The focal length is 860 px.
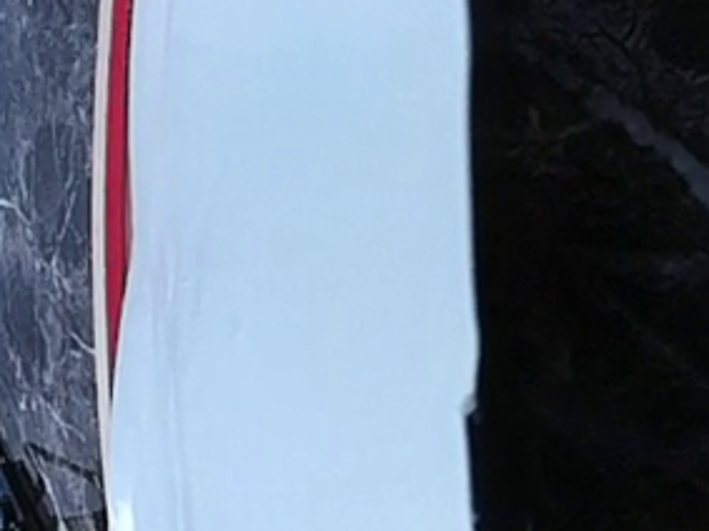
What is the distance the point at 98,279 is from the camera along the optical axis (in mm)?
354

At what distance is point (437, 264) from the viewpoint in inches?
7.30

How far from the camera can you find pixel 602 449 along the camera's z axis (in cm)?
15.2

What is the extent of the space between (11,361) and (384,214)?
1.584ft

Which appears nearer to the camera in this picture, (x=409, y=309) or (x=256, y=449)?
(x=409, y=309)

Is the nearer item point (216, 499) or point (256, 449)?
point (256, 449)

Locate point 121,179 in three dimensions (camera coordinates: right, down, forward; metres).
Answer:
(-0.092, -0.033, 0.330)

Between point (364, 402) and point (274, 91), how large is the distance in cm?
8.8

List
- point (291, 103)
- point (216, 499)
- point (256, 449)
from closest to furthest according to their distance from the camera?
point (291, 103) → point (256, 449) → point (216, 499)

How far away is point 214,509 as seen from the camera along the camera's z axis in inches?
11.42

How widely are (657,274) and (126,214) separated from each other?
23.7cm

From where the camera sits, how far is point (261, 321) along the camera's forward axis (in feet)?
0.822

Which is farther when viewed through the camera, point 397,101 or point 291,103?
point 291,103

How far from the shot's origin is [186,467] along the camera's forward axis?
304mm

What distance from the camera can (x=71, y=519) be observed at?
492mm

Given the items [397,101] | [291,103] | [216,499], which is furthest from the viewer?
[216,499]

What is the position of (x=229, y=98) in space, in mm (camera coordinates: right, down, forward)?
(-38, -50, 255)

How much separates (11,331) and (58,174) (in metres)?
0.190

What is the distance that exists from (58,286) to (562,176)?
1.190ft

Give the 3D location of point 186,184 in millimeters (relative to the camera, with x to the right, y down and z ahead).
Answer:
(-56, -27, 284)

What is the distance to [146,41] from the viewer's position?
30.5cm

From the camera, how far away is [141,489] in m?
0.344

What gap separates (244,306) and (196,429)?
0.061 metres
